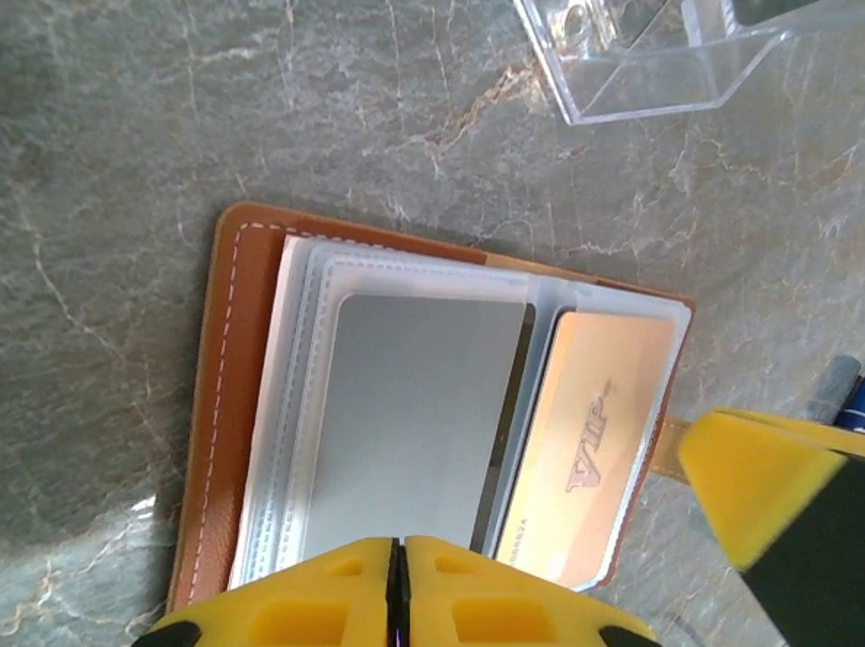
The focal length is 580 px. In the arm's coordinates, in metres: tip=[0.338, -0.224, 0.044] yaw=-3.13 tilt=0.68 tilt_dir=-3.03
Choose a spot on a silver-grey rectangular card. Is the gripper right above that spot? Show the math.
Silver-grey rectangular card: pixel (420, 416)
Where the gripper would land: (324, 497)
Error right in the picture ≈ 0.023 m
Error up in the picture ≈ 0.010 m
Picture right, in the arm's axes = (cos(yaw), sin(yaw)) = (cos(-3.13), sin(-3.13)) = (-1.000, -0.012)
Picture up, in the arm's axes = (-sin(yaw), cos(yaw)) = (0.012, -1.000)
Move = error right × picture right + error up × picture up = 0.023 × (-1.000, -0.012) + 0.010 × (0.012, -1.000) = (-0.023, -0.010) m
Goal = tip + move = (0.338, -0.224) + (-0.023, -0.010) = (0.315, -0.234) m
Length of the move = √((-0.023)² + (-0.010)²) = 0.025 m
Lined up (within 0.02 m)? 0.025 ≥ 0.02, so no
